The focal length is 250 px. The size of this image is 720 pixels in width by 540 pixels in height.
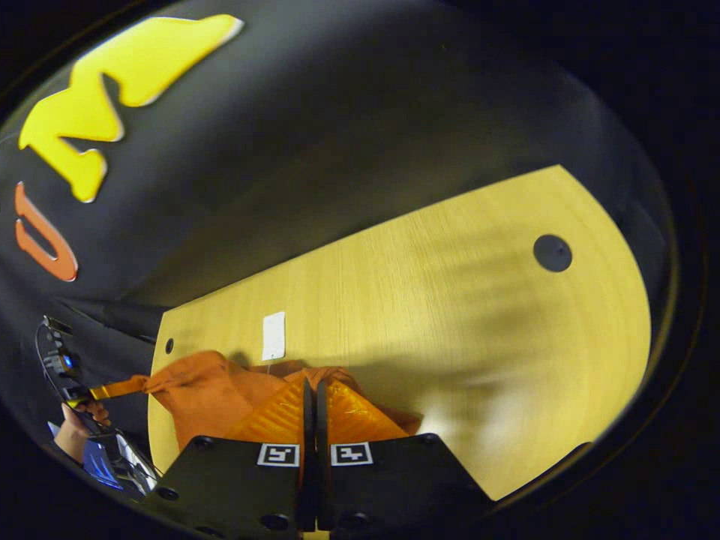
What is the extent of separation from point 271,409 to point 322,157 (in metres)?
0.244

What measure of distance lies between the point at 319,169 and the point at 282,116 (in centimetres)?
8.5

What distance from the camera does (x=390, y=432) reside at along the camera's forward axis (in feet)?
0.260

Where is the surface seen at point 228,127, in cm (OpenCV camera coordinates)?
(-10.5, -14.2, 15.1)

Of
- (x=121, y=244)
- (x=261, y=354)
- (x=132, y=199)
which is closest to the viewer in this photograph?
(x=132, y=199)

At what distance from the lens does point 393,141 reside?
8.54 inches

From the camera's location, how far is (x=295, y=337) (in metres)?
0.346

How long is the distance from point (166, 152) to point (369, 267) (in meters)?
0.311

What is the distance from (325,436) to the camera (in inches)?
2.97

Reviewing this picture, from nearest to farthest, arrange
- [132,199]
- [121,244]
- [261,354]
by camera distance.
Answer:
[132,199], [121,244], [261,354]

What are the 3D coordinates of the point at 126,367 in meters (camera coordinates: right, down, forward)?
(-0.936, 0.466, 0.555)

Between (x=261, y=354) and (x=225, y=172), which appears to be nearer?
(x=225, y=172)

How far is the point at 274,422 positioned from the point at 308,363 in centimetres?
24.9

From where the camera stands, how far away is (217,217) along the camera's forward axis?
25.6cm

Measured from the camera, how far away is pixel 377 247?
0.372m

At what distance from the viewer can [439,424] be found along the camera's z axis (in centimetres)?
20.8

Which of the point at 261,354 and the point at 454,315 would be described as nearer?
the point at 454,315

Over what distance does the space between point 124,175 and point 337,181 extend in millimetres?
243

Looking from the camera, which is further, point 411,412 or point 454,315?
point 454,315

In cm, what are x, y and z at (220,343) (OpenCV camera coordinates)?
(-27.4, 17.1, 40.5)

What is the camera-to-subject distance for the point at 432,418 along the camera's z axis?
0.216 m

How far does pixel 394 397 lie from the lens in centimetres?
24.9

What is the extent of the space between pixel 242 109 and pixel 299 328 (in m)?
0.333
